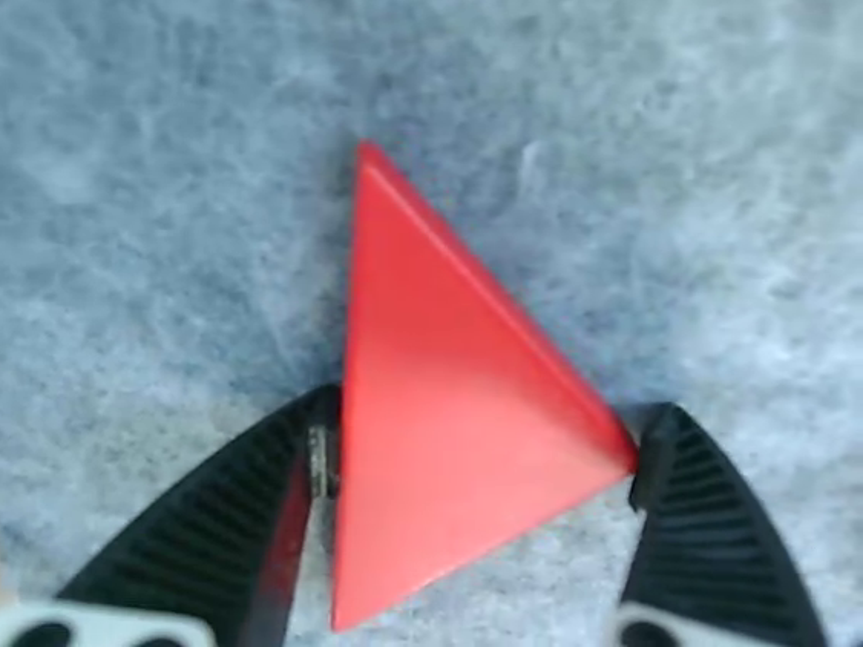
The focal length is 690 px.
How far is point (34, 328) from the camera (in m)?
0.113
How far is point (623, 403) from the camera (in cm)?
11.5
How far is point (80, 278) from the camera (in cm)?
10.8
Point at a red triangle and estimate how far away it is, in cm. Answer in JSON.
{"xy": [475, 436], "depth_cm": 10.8}
